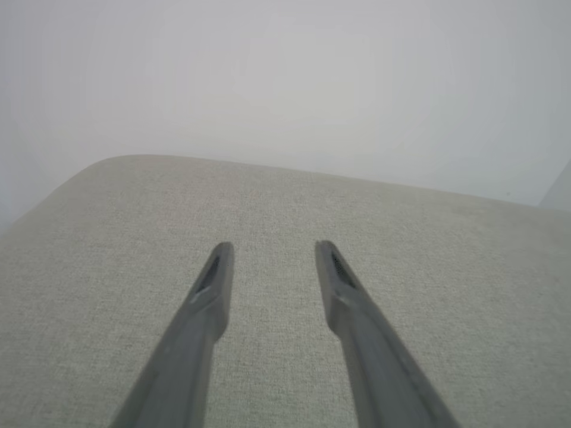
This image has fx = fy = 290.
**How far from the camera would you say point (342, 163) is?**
0.674 m

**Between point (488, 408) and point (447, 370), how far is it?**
0.033 m

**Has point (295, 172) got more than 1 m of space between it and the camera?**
no

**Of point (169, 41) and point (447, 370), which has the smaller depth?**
point (447, 370)

